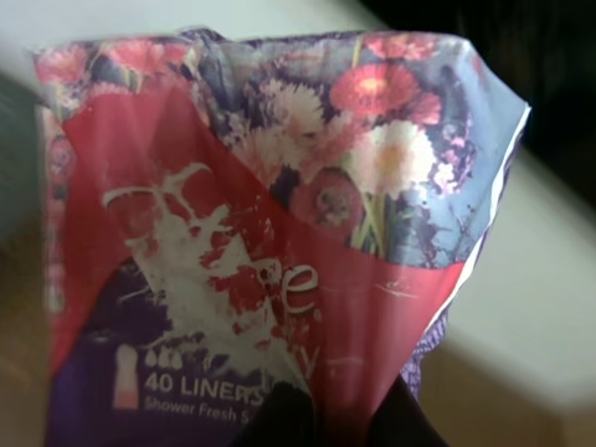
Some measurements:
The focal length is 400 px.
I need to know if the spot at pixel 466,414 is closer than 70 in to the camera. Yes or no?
yes
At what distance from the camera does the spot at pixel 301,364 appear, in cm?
8.0 cm
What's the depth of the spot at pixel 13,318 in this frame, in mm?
494 mm
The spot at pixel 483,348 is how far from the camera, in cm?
84.6 cm
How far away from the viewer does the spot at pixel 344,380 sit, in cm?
7.3 cm
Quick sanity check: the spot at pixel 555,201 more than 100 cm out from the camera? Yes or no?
no
